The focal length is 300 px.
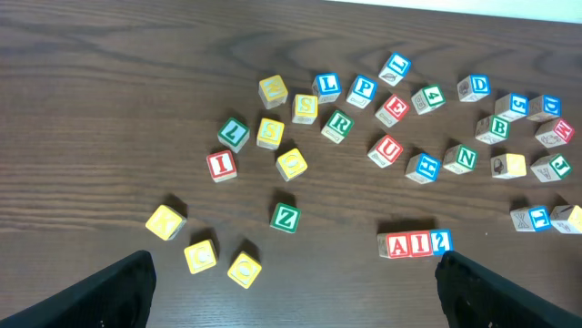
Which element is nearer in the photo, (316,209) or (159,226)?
(159,226)

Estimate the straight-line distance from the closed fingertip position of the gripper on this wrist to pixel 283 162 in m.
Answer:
0.28

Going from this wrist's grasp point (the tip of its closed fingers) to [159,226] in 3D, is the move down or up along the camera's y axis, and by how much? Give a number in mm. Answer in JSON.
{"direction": "down", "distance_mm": 37}

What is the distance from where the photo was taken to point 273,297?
0.37 meters

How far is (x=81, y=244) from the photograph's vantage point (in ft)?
1.14

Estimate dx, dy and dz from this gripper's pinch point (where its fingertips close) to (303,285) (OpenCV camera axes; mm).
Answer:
(14, 120, 279)

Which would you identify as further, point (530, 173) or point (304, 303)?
point (530, 173)

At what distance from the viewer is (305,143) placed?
41.4 centimetres

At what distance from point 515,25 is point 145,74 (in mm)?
618

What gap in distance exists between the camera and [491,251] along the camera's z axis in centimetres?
42.2

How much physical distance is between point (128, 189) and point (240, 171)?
0.14m

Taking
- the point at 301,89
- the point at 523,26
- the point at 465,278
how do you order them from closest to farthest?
the point at 465,278 < the point at 301,89 < the point at 523,26

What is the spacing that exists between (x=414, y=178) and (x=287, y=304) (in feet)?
0.79

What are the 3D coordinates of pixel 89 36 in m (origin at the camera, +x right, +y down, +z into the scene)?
(-0.280, -0.175, 0.402)

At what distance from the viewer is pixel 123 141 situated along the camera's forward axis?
0.38m

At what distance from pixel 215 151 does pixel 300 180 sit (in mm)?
119

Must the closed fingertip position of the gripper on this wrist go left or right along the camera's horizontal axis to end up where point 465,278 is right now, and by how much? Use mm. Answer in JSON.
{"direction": "right", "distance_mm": 48}

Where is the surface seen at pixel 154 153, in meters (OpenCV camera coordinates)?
(-0.180, -0.014, 0.381)

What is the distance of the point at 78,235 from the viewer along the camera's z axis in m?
0.35

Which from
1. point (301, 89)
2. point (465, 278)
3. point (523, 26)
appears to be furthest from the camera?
point (523, 26)

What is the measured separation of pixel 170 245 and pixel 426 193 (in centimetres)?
35.4

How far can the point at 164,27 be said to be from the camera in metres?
0.42

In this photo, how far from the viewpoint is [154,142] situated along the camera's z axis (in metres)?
0.38

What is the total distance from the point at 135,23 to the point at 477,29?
549 mm

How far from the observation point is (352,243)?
39.4cm

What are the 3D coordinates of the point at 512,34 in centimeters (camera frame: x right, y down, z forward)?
(38.4, -22.8, 51.2)

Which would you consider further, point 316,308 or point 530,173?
point 530,173
